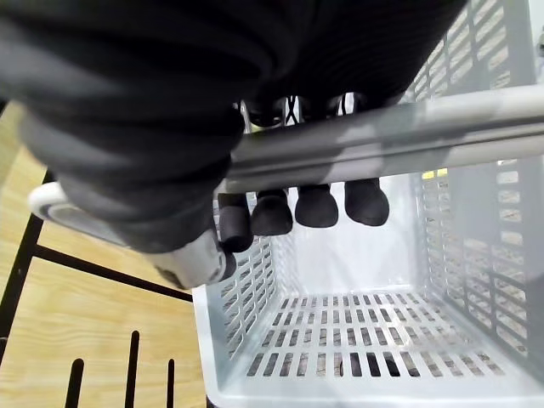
farther from camera: the spot at 501,367 or the basket handle @ 408,137? Reply in plain English.
=> Of the pair the spot at 501,367 and the basket handle @ 408,137, the one farther out is the spot at 501,367.
Taking depth into account, what's the distance between the basket handle @ 408,137 and the spot at 501,367 in mm? Reply in plain English.
=> The 3D distance between the basket handle @ 408,137 and the spot at 501,367 comes to 236 mm.
Any idea how far the spot at 534,303 is from the spot at 491,130 in mm? Reply in plain English.
=> A straight line from the spot at 534,303 to the spot at 491,130 would be 182 mm long.
What is the depth value of the spot at 491,130 in mm? Reply in plain English.
=> The spot at 491,130 appears at a camera distance of 77 mm.
